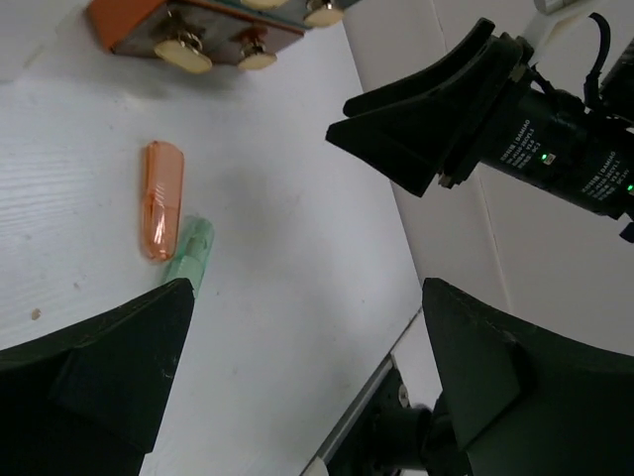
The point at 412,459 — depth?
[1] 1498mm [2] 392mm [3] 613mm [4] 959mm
2

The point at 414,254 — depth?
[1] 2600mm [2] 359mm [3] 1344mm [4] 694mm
4

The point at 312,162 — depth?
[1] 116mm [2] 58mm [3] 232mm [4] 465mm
4

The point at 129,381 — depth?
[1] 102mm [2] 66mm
1

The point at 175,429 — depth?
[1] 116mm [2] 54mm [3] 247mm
3

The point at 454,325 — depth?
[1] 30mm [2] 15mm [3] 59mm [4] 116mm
4

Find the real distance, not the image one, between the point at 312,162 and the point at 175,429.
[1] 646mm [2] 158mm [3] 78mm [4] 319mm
4

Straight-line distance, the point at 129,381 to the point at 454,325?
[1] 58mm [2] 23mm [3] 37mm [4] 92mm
4

